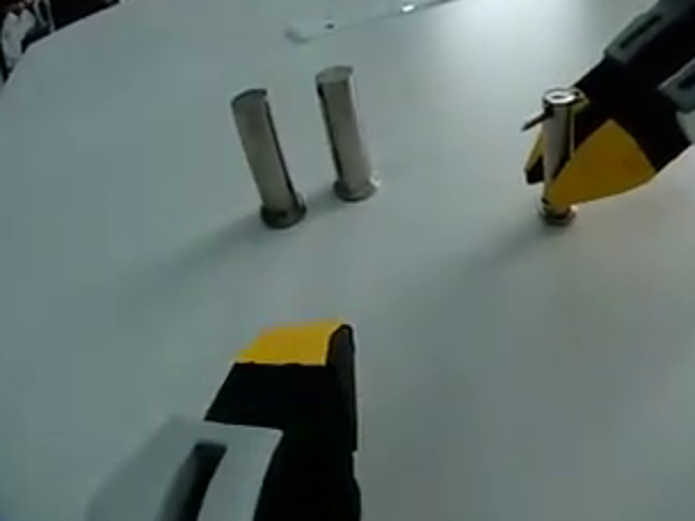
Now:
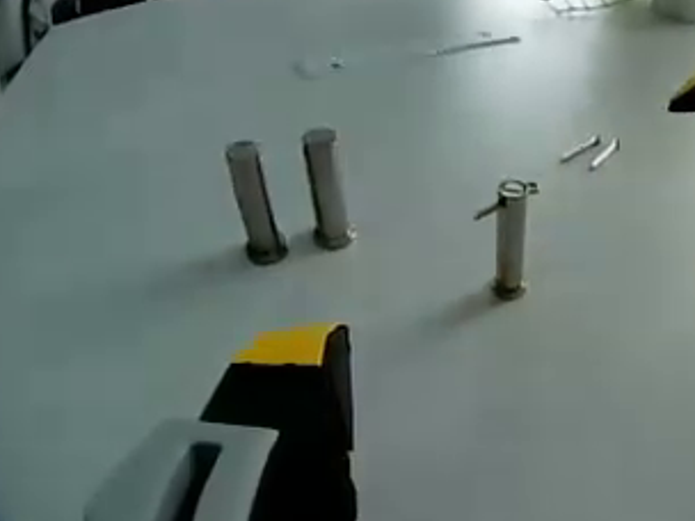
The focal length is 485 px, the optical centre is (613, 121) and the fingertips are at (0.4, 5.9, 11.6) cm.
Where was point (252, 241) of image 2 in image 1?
[267, 203]
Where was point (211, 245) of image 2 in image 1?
[222, 217]
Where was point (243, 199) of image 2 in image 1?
[254, 157]
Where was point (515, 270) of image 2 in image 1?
[564, 191]
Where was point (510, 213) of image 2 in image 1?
[558, 122]
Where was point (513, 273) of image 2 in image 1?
[562, 195]
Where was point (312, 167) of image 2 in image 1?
[328, 112]
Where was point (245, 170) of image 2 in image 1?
[255, 122]
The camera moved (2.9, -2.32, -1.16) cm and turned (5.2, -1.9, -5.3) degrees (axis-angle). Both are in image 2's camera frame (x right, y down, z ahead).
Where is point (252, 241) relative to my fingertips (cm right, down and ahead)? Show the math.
In image 1: (267, 203)
Lens distortion: too large to triangulate
Depth ≈ 20.0 cm
Right of the camera ≈ -19.3 cm
Down from the camera ≈ 6.4 cm
Offset = (right, down, depth) − fingertips = (-19.3, 6.4, 20.0) − (0.4, 5.9, 11.6) = (-19.7, 0.5, 8.4) cm
Would the fingertips close on that exact spot? no
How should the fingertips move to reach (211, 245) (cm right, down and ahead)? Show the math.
In image 1: (222, 217)
Lens distortion: too large to triangulate
Depth ≈ 19.9 cm
Right of the camera ≈ -23.1 cm
Down from the camera ≈ 7.2 cm
Offset = (right, down, depth) − fingertips = (-23.1, 7.2, 19.9) − (0.4, 5.9, 11.6) = (-23.5, 1.3, 8.3) cm
Would the fingertips close on that exact spot? no
